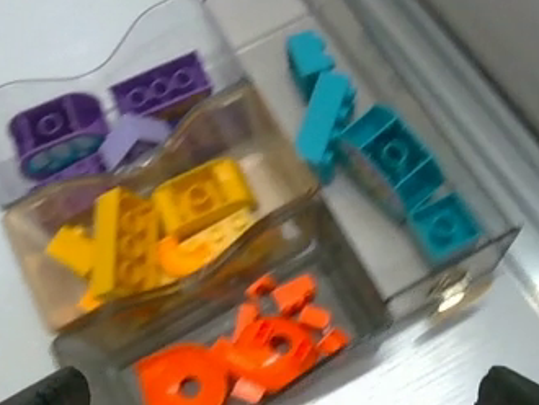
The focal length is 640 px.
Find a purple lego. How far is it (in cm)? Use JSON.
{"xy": [160, 93], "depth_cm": 42.2}
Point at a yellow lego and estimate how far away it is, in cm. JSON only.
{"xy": [211, 191], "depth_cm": 39.6}
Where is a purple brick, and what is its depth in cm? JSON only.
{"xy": [136, 134], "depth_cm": 37.5}
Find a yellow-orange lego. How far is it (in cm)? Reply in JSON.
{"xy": [71, 249], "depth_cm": 37.4}
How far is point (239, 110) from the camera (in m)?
0.37
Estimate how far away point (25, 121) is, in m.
0.39
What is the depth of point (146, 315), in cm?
35.8
